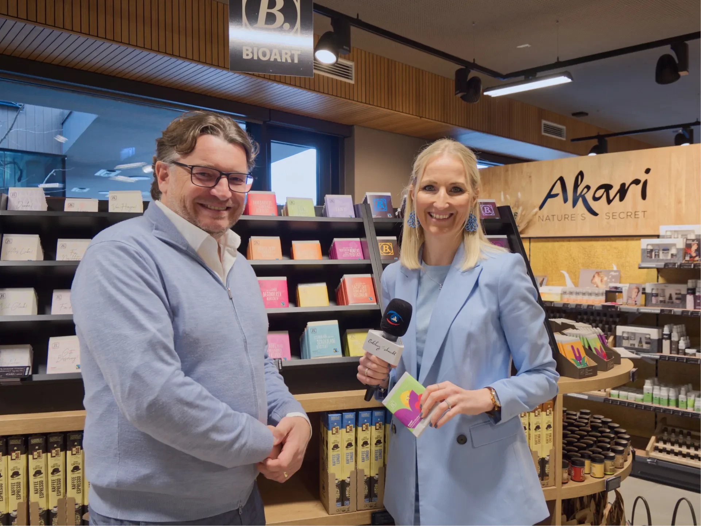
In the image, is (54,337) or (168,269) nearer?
(168,269)

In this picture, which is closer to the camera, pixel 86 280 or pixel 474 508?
pixel 86 280

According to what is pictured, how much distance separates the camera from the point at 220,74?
499cm

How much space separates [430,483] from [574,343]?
1.53 meters

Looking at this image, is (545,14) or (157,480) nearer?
(157,480)

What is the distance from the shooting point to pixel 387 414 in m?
2.33

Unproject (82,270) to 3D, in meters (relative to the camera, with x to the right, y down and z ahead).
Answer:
(-0.64, 0.02, 1.21)

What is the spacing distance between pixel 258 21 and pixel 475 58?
5035mm

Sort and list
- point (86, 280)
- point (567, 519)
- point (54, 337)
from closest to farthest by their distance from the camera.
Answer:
point (86, 280) → point (54, 337) → point (567, 519)

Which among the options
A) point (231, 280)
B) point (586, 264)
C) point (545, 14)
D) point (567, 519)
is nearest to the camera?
point (231, 280)

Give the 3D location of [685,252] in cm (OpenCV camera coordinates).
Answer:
(327, -10, 495)

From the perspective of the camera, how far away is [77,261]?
91.6 inches

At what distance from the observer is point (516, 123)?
8.24 meters

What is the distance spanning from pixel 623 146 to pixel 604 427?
10.1m

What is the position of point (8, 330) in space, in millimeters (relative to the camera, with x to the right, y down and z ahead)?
(-1591, 313, 2357)

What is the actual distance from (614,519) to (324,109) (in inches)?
199

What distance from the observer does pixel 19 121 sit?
182 inches

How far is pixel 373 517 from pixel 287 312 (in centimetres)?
105

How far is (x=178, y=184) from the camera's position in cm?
137

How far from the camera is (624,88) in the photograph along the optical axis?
7802 millimetres

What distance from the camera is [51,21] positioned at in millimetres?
3941

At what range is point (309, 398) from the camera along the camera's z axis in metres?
2.28

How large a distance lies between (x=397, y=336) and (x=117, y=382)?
31.0 inches
